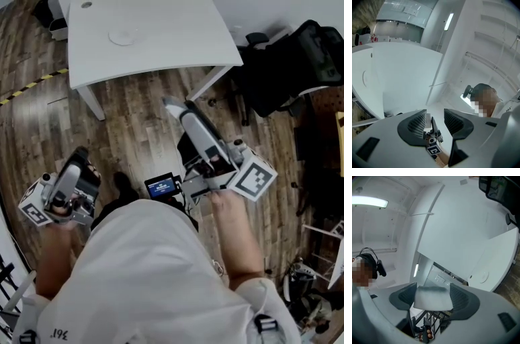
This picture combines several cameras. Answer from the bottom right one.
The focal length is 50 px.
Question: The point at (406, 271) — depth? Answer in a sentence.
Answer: The range from the camera to the point at (406, 271) is 1851 millimetres.

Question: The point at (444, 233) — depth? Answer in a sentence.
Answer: The range from the camera to the point at (444, 233) is 971 millimetres.

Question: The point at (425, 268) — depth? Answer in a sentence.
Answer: The range from the camera to the point at (425, 268) is 4108 millimetres.

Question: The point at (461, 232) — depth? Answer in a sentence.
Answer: The range from the camera to the point at (461, 232) is 827 millimetres.

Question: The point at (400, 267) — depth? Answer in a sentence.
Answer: The range from the camera to the point at (400, 267) is 2053 millimetres.

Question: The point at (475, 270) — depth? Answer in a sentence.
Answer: The range from the camera to the point at (475, 270) is 736 millimetres.

